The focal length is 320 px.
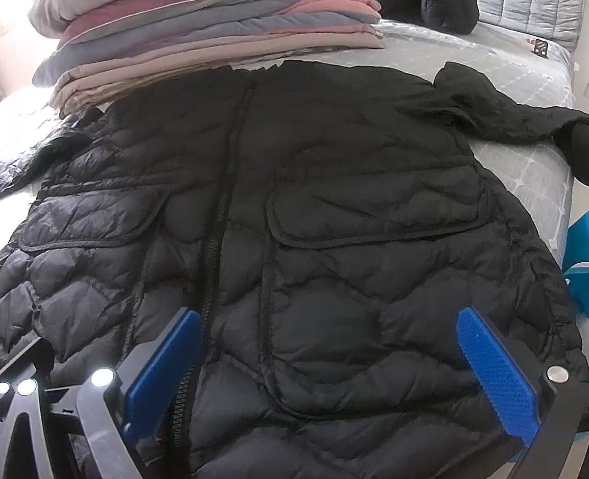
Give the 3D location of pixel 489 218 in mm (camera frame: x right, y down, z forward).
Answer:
(178, -18, 249)

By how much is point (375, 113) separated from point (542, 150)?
28.4cm

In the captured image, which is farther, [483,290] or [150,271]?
[150,271]

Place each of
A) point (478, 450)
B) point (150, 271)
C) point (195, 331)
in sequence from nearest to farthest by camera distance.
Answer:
point (195, 331), point (478, 450), point (150, 271)

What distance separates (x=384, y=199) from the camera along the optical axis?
0.871 feet

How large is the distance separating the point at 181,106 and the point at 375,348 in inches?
18.73

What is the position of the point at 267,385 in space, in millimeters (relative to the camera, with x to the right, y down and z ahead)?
(-18, 88, 175)

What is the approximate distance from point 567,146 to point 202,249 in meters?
0.553

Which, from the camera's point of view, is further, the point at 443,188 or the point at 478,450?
the point at 443,188

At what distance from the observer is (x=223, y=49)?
615 mm

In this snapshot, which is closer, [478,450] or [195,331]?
[195,331]

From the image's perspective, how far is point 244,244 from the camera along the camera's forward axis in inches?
11.11

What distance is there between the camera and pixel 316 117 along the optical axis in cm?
41.6

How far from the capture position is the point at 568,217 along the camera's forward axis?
29.9cm

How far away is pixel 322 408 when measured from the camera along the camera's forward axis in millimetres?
164

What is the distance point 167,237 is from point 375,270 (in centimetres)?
19.9

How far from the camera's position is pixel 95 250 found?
26.9 centimetres

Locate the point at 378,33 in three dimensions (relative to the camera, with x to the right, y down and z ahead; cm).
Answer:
(21.2, -55.3, 69.5)

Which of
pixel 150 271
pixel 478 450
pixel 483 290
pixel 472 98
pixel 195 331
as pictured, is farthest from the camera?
pixel 472 98

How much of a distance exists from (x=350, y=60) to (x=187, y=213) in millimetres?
549

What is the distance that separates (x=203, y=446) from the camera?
15.1 cm

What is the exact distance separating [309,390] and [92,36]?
821mm

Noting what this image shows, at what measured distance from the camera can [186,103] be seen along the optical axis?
18.76 inches
